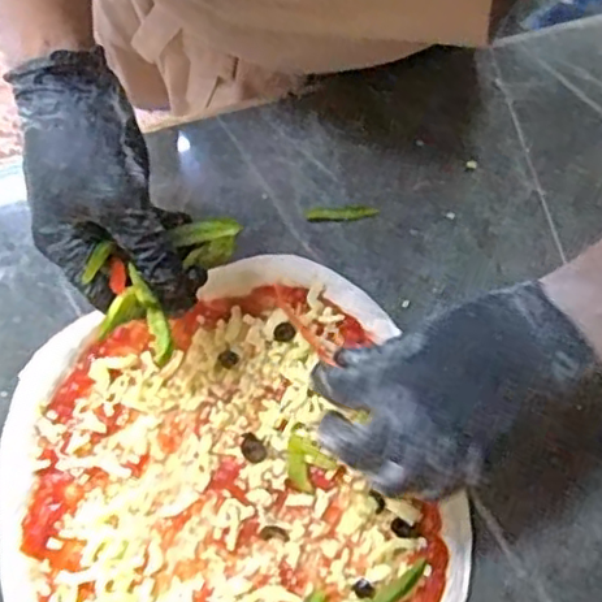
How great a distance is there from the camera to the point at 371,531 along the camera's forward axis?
0.497 meters

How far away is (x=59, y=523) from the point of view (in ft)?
1.650

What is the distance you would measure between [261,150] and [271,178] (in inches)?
0.90

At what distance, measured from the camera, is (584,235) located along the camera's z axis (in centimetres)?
51.1

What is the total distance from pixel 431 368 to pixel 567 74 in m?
0.275

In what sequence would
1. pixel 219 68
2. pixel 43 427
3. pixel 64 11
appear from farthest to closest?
pixel 219 68 → pixel 43 427 → pixel 64 11

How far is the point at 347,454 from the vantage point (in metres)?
0.417

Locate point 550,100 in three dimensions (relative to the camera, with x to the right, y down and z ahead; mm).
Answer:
(185, -149, 538)

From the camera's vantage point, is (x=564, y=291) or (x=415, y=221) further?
(x=415, y=221)

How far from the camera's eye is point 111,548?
0.501 m

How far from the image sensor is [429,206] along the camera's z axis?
0.527 metres

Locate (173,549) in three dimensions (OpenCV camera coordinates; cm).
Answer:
(-7.8, 15.2, 50.0)

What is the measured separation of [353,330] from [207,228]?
13.1 cm

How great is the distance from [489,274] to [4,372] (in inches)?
13.04

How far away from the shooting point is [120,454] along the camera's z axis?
507mm

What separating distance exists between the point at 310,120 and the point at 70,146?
0.684 ft

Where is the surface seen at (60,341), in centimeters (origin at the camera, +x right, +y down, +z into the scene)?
(-15.8, 2.4, 51.9)

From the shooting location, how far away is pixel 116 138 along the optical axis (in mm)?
389

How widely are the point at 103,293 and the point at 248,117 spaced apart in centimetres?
19.1

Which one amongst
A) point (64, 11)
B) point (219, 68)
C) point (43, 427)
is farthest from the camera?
point (219, 68)

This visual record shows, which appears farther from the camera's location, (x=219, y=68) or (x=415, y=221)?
(x=219, y=68)

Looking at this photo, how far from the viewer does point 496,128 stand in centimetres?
53.6

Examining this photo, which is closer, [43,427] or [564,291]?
[564,291]
